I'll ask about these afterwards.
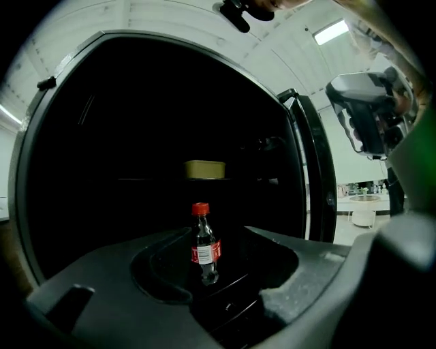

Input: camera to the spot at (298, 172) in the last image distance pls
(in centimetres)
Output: 16.7 centimetres.
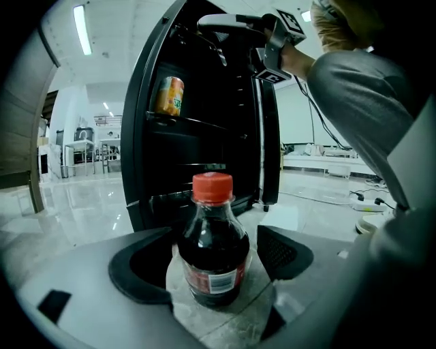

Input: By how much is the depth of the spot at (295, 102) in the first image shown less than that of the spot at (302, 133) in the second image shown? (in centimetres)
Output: 194.0 centimetres.
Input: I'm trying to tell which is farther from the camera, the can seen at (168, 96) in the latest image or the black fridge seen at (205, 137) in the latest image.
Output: The black fridge.
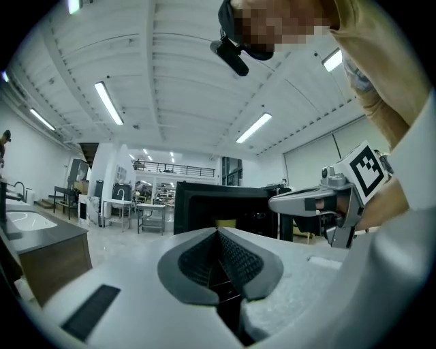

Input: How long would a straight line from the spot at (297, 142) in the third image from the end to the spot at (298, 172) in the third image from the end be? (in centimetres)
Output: 6.0 centimetres.
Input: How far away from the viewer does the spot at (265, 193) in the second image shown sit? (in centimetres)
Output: 33.9 centimetres.
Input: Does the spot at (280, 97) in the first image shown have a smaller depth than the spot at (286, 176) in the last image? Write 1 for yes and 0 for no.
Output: 1
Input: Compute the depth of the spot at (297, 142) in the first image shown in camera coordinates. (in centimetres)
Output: 16.8 centimetres.
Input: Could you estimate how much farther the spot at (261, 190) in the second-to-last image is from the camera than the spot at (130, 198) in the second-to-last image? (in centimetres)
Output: 22.2 centimetres.
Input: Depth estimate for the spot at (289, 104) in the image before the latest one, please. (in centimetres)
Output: 220.8 centimetres.
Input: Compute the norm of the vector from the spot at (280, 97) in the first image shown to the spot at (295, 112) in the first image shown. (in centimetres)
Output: 4.5 centimetres.
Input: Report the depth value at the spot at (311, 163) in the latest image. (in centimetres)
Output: 221.1 centimetres.
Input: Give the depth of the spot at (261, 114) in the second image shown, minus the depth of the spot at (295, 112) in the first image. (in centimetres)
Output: 14.3 centimetres.
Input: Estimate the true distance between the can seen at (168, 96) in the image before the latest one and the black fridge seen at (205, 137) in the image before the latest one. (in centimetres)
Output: 20.0 centimetres.
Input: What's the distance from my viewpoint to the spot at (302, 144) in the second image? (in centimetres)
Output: 212.3 centimetres.
